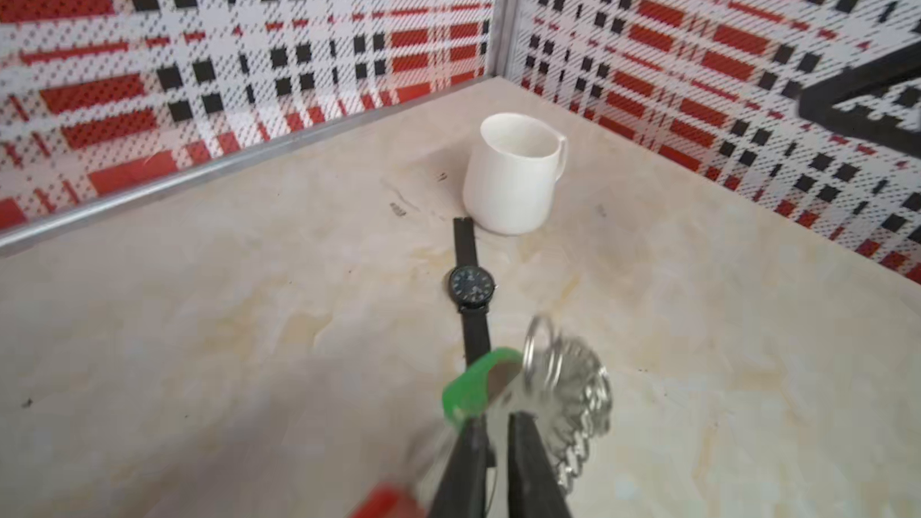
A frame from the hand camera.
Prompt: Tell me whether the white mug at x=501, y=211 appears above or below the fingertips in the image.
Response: above

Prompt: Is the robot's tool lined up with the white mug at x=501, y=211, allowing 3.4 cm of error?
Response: no

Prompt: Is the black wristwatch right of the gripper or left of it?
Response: left

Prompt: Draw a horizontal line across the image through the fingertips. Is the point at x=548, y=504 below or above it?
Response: below

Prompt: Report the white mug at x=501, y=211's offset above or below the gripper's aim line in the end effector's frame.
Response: down 7.3 cm

